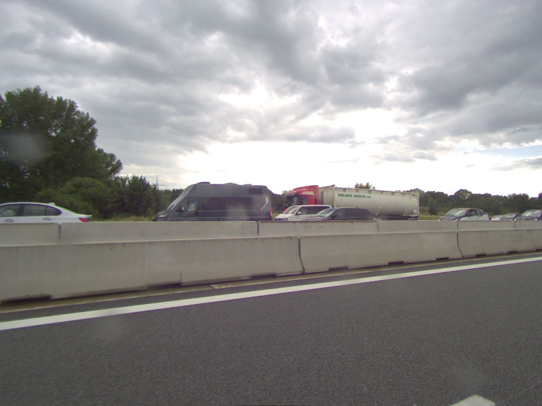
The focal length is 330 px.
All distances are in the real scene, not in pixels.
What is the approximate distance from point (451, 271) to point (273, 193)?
11.9 metres

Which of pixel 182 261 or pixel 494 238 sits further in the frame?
pixel 494 238

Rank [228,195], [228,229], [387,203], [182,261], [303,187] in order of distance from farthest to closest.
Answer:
[387,203] → [303,187] → [228,195] → [228,229] → [182,261]

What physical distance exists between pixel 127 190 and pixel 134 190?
1133 mm

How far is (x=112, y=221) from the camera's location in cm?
971

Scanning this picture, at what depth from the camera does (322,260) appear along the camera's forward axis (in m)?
7.83

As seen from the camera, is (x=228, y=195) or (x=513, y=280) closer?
(x=513, y=280)

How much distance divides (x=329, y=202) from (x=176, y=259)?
27.2 meters

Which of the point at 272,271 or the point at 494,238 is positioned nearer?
the point at 272,271

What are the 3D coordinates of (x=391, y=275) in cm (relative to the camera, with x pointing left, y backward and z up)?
(-262, -724, -152)

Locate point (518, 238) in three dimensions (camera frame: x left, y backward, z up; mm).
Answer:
(-9395, -12528, -1301)

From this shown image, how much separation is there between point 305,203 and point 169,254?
19535 mm

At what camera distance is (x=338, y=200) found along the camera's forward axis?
31.5m

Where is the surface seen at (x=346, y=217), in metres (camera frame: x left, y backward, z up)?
(-3.18, -14.11, -0.59)

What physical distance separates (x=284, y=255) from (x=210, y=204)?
409 inches

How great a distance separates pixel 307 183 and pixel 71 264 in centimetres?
2598

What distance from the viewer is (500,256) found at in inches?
398

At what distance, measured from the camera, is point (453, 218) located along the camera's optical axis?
58.8ft

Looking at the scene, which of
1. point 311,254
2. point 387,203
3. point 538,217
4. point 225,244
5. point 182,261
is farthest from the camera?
point 387,203

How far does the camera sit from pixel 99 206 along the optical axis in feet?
227

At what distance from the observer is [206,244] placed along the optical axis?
655cm

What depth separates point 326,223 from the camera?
13.6 m

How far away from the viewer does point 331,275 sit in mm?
7190
